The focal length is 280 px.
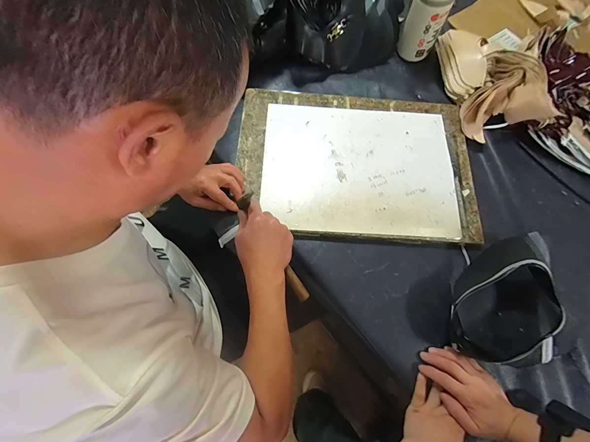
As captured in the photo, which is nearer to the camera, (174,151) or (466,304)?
(174,151)

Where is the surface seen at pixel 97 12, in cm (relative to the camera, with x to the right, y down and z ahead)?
(-10.1, -10.7, 14.1)

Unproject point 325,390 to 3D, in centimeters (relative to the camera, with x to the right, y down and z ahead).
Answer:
(11.5, 64.3, 104.6)

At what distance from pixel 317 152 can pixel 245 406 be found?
0.452 meters

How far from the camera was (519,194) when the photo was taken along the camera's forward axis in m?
0.564

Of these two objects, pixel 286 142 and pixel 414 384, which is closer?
pixel 414 384

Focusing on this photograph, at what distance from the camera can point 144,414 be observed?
230 mm

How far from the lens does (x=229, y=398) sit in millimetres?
311

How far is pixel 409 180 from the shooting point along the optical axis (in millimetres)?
560

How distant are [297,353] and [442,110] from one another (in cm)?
96.8

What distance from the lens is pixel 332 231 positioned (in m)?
0.518

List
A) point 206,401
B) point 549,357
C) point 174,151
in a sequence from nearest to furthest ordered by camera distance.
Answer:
1. point 174,151
2. point 206,401
3. point 549,357

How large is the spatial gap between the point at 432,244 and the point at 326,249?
0.201m

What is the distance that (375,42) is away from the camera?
2.061 ft

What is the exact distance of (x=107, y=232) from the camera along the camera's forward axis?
277 millimetres

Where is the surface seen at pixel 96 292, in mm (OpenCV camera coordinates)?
(-176, 63, 244)

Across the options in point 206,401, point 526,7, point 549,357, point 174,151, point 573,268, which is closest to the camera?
point 174,151

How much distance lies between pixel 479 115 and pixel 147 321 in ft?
2.328

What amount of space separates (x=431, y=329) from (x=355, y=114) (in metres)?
0.450

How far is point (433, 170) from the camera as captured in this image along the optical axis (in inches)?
22.45

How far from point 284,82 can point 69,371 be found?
64.0 centimetres

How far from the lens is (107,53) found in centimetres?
15.2

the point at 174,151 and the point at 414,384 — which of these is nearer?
the point at 174,151
